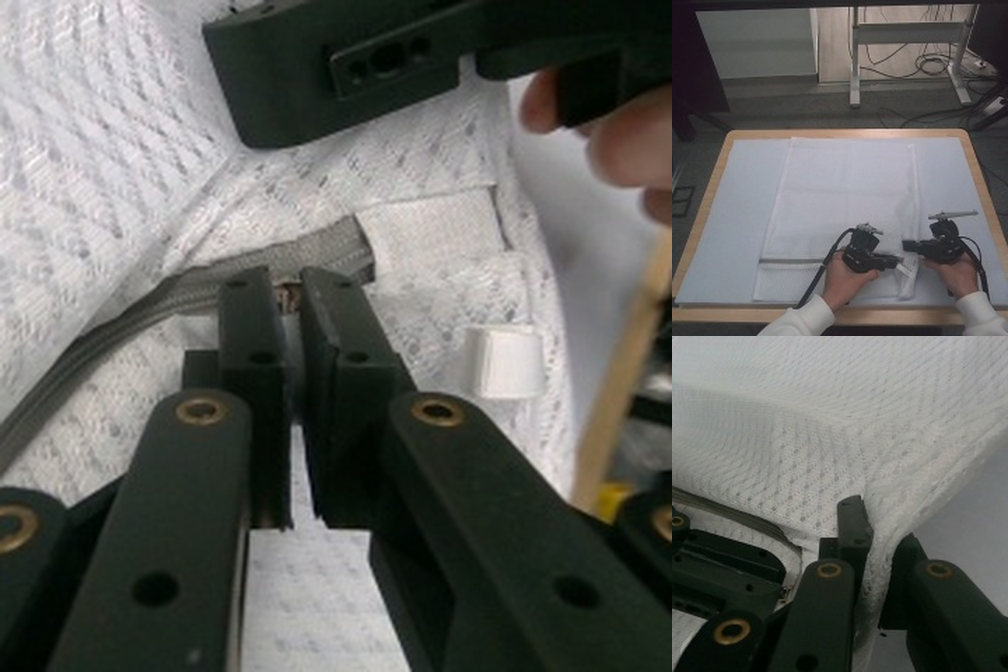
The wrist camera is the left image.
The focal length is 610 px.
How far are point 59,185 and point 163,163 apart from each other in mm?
21

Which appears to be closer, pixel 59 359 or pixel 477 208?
pixel 59 359

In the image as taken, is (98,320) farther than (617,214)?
No

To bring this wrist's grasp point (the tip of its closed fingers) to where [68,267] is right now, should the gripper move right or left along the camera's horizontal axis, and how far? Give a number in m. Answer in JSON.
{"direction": "left", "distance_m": 0.041}

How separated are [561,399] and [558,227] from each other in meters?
0.087

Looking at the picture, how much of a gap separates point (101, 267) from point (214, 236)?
26 mm

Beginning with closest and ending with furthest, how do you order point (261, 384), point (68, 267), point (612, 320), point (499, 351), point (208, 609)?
point (208, 609), point (261, 384), point (68, 267), point (499, 351), point (612, 320)

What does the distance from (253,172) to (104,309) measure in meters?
0.045

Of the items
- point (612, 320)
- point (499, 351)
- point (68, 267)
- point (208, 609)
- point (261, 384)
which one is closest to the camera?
point (208, 609)

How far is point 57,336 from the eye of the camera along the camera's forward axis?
0.095 m

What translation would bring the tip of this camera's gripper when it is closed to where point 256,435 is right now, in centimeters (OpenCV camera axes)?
(-0.4, 1.2, -2.6)

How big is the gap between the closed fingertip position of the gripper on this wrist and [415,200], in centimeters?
5.1

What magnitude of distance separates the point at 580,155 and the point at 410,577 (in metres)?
0.227

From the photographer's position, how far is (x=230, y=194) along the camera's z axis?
0.126m

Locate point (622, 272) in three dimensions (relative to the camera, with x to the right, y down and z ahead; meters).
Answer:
(0.107, -0.024, 0.249)

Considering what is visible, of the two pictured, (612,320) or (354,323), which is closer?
(354,323)

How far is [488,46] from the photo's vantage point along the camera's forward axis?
101 millimetres

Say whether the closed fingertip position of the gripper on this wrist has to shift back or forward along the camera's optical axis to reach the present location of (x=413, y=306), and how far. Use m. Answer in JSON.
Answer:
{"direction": "forward", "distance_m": 0.034}

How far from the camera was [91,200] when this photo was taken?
108 millimetres

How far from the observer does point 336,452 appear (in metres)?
0.085

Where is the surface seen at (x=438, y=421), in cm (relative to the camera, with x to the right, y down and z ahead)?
(1.2, 1.0, 7.6)

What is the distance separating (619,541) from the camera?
6.6 centimetres

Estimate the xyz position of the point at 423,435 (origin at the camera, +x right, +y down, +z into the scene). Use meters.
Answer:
(0.010, 0.012, 0.073)

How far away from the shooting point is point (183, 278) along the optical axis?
114 millimetres

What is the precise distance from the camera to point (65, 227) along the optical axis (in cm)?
10.4

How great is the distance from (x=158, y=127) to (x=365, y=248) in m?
0.053

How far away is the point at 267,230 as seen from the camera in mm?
131
